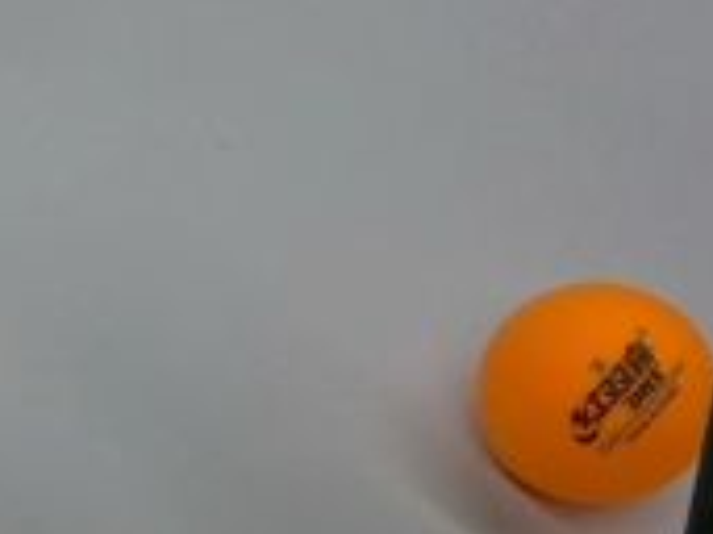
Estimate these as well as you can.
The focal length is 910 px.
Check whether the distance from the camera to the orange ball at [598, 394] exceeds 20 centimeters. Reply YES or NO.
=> NO
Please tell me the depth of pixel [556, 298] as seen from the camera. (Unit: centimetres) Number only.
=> 17.0
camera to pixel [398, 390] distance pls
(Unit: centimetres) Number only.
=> 19.0
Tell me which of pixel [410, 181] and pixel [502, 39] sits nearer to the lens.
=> pixel [410, 181]
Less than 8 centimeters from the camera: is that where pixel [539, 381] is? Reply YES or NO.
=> NO
